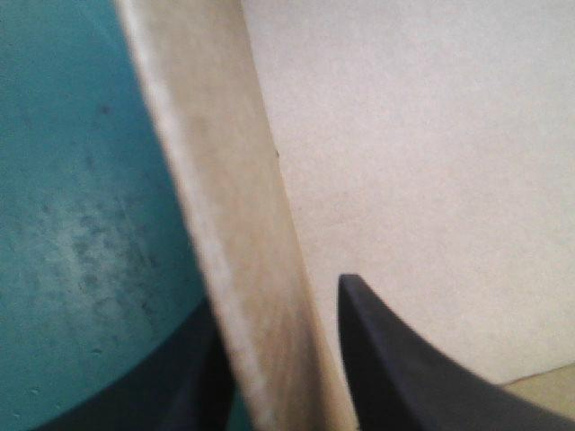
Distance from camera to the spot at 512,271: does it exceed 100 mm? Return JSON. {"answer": true}
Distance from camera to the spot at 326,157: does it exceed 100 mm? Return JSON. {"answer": true}
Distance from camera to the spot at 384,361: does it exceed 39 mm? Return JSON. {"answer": true}
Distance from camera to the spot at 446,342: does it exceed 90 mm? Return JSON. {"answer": true}
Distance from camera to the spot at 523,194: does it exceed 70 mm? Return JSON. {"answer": true}
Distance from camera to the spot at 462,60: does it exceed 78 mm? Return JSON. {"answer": true}
